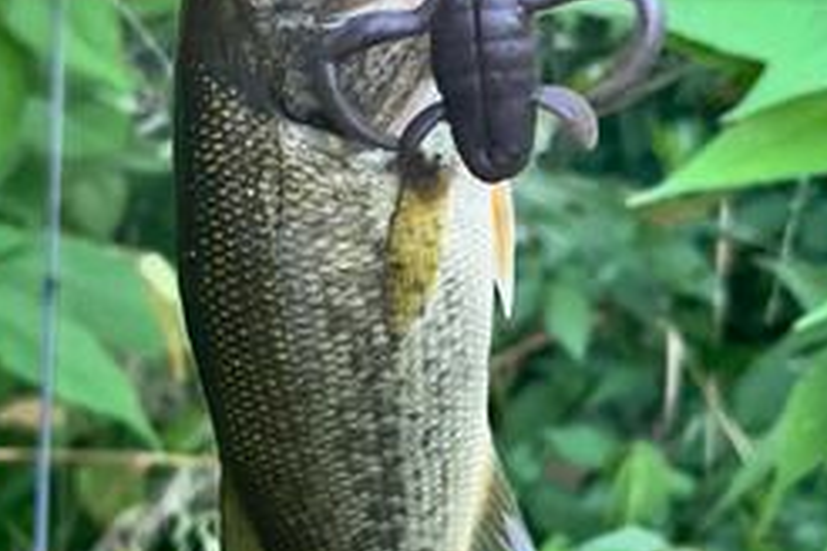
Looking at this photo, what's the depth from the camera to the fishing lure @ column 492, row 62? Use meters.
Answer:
0.239m
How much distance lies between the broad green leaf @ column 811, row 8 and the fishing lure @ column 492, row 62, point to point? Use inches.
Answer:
9.5in
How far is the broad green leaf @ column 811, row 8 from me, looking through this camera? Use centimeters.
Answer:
43.5cm
